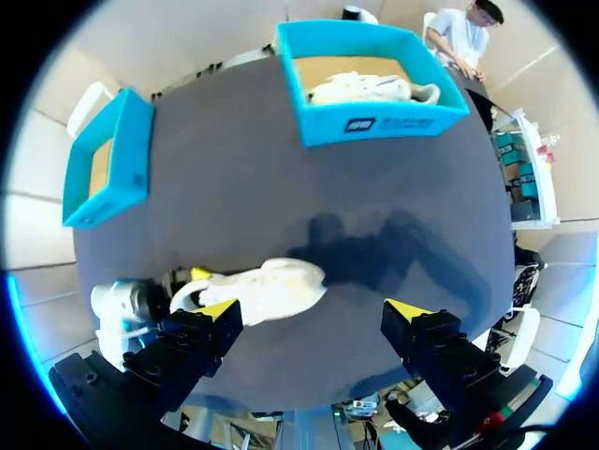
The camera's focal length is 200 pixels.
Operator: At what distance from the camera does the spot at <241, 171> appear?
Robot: 14.9 inches
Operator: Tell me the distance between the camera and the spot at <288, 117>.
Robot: 15.2 inches
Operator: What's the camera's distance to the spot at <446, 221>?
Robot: 16.0 inches
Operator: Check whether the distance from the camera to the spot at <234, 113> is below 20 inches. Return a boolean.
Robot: true
